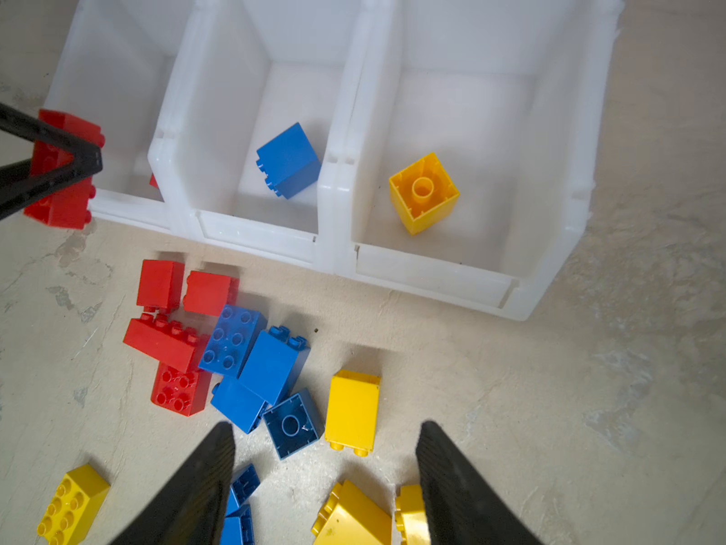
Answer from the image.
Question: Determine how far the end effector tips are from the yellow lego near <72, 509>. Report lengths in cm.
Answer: 28.3 cm

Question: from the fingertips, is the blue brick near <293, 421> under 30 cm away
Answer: yep

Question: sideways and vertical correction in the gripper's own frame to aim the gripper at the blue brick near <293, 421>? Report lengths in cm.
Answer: 2.2 cm to the left; 10.4 cm down

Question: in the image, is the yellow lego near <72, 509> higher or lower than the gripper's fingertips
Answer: lower

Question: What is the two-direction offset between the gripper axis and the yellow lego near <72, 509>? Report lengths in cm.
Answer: 20.1 cm to the left; 18.3 cm down

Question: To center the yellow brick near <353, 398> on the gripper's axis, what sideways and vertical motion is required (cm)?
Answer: 1.9 cm to the right; 7.2 cm down

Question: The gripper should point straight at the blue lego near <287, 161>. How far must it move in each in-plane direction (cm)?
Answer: 2.6 cm to the left; 5.1 cm up

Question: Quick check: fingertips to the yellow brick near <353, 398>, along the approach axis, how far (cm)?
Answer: 8.0 cm

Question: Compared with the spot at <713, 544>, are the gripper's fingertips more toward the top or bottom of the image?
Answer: top

